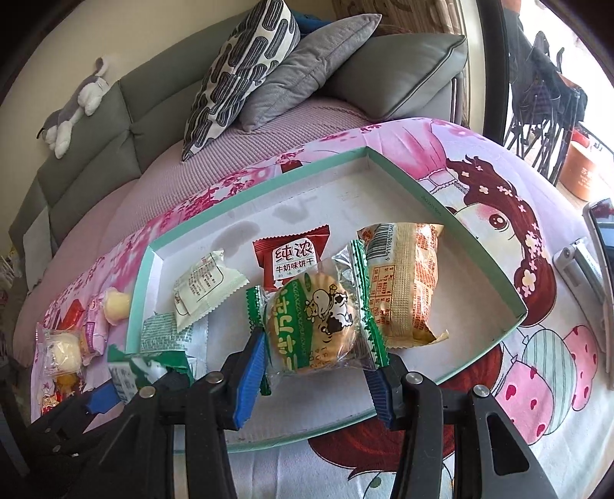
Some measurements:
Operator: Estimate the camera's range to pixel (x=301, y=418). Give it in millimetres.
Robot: 127
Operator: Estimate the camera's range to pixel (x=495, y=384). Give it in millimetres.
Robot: 102
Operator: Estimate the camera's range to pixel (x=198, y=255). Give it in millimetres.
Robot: 244
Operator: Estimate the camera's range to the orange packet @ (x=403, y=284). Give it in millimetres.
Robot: 119
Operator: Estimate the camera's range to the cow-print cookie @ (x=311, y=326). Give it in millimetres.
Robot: 105
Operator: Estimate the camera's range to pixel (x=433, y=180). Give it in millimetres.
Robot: 217
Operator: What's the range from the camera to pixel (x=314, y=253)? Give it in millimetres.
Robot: 167
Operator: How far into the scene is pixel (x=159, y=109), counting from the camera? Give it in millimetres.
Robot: 639
